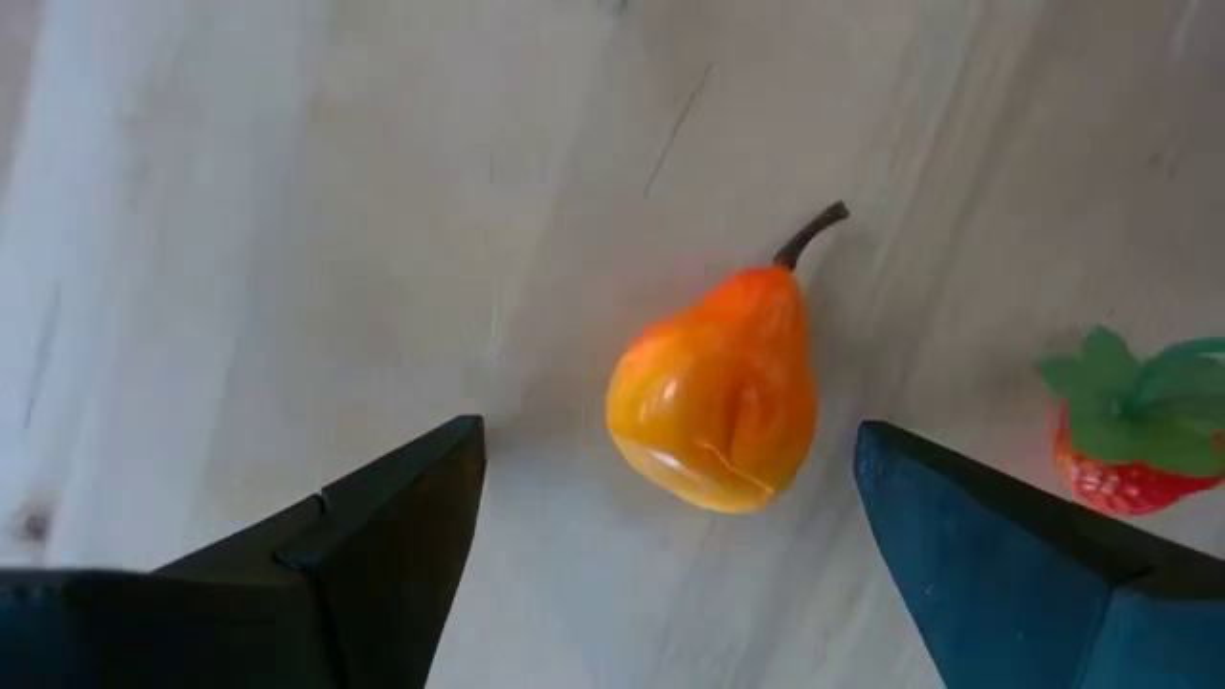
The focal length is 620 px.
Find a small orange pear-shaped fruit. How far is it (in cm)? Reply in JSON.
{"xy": [712, 389], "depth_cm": 8.2}
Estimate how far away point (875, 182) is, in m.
0.104
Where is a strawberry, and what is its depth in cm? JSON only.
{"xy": [1141, 420], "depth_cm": 9.4}
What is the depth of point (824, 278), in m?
0.106
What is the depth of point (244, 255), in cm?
10.6
